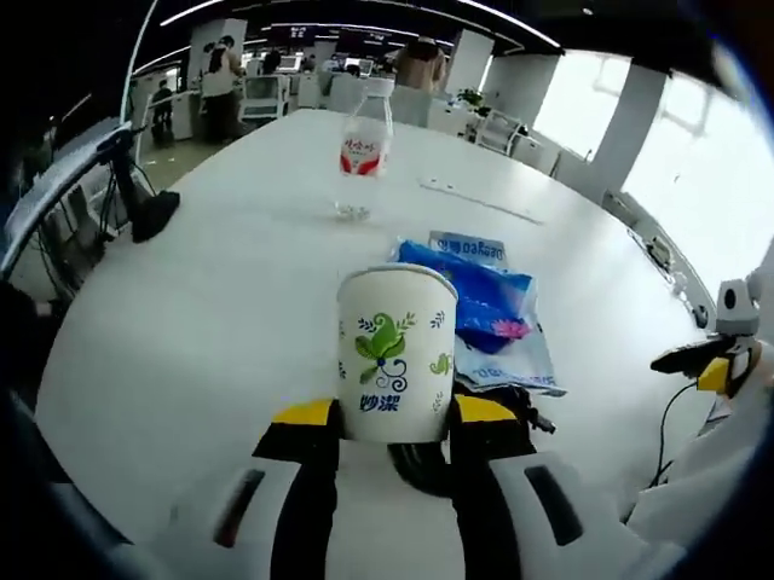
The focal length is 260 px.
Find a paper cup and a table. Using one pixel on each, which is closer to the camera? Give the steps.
Paper cup: pixel (396, 352), depth ≈ 9.4 cm
Table: pixel (218, 302), depth ≈ 19.3 cm
Comparison: 9.4 < 19.3
Closer to the camera: paper cup
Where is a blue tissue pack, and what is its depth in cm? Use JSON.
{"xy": [484, 308], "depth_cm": 21.4}
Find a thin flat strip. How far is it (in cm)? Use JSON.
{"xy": [478, 199], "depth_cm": 46.2}
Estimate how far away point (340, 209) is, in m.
0.31
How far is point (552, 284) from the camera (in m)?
0.34
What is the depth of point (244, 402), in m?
0.15
